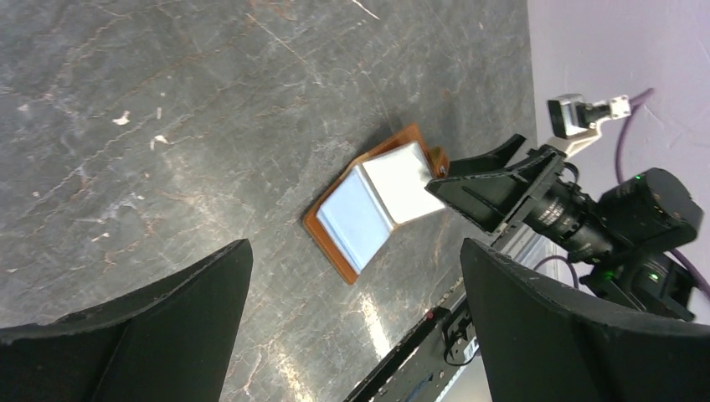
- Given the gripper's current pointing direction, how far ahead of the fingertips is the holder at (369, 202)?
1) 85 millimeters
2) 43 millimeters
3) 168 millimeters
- 3) 168 millimeters
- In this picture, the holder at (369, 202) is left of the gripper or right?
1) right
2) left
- 1) right
